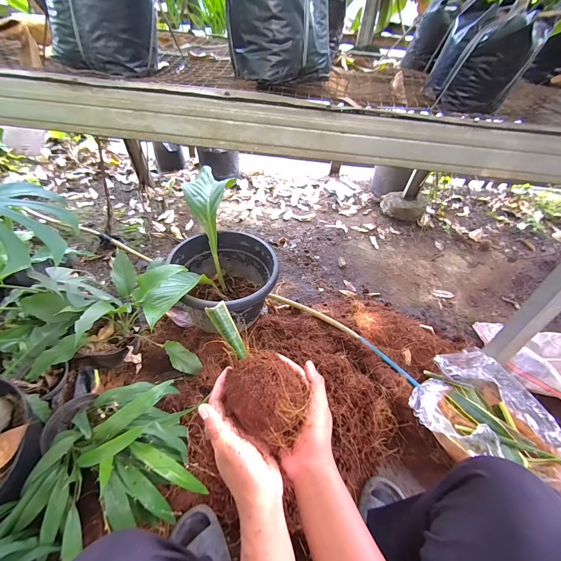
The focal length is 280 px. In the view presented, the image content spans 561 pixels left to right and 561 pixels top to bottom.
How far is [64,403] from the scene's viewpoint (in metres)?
0.69

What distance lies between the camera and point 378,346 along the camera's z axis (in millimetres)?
928

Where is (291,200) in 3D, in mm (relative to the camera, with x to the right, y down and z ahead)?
(65, -469, 1618)

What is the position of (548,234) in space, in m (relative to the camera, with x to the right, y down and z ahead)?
(1.545, -0.266, 1.610)

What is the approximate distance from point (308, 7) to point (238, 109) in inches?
7.73

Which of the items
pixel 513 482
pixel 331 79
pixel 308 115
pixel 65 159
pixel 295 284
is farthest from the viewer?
pixel 65 159

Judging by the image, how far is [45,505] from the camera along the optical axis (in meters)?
0.49

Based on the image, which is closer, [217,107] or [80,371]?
[217,107]

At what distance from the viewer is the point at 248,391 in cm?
33.2

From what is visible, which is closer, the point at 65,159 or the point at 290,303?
the point at 290,303

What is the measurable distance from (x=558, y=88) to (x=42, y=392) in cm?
156.6

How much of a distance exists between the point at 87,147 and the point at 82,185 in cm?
40.2

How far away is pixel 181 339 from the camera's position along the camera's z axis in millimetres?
900

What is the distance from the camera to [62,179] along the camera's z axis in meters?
1.59

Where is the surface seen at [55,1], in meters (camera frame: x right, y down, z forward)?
(-0.386, -0.480, 0.470)

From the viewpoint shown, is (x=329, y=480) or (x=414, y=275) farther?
(x=414, y=275)

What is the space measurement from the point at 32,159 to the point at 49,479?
6.096 feet

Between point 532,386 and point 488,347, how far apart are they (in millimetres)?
275

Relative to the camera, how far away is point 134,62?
21.07 inches

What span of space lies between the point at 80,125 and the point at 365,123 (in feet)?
1.59

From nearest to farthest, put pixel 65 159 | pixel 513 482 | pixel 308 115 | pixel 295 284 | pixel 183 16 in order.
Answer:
pixel 513 482, pixel 308 115, pixel 295 284, pixel 183 16, pixel 65 159

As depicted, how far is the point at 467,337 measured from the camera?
1.03 metres

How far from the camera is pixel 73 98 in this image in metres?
0.45
